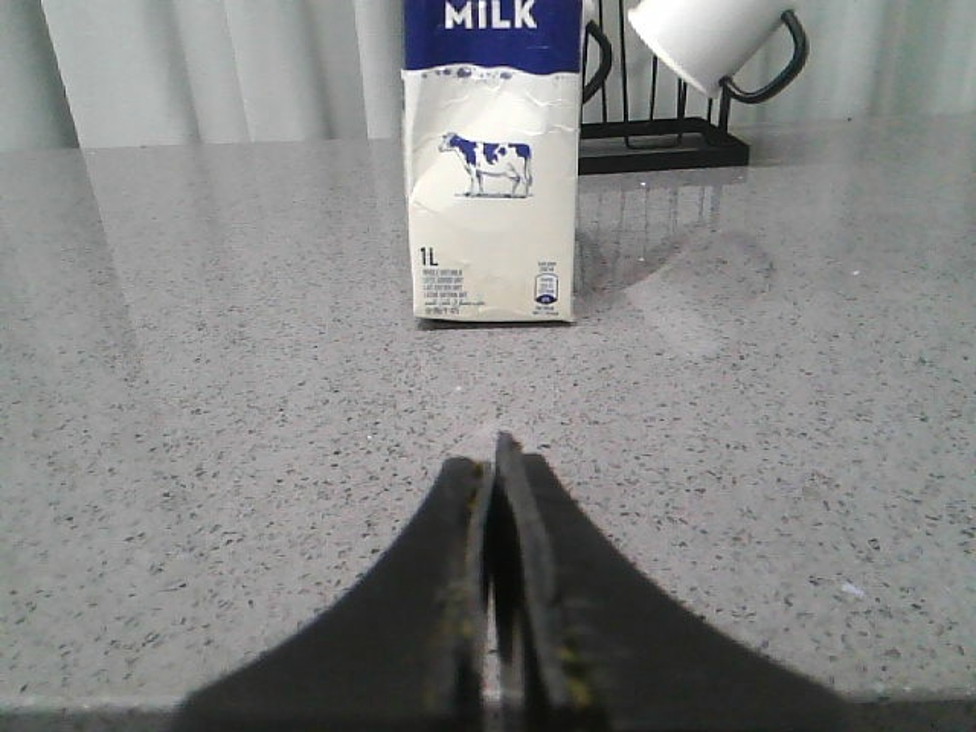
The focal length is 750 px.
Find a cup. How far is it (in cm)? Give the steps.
Location: (706, 38)
Edges: (654, 51), (807, 51)
Apparent size = 807 − 654 = 153 px
Physical size ≈ 10.4 cm
Distance from the camera = focal length × physical size ÷ apparent size = 750 × 10.4 ÷ 153 = 51.0 cm
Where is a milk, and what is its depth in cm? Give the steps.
Location: (493, 64)
Edges: (406, 158), (575, 161)
Apparent size = √((575 − 406)² + (161 − 158)²) = 169 px
Physical size ≈ 7.0 cm
Distance from the camera = focal length × physical size ÷ apparent size = 750 × 7.0 ÷ 169 = 31.1 cm
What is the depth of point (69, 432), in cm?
28.2
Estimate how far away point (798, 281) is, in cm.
38.0
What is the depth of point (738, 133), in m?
0.70
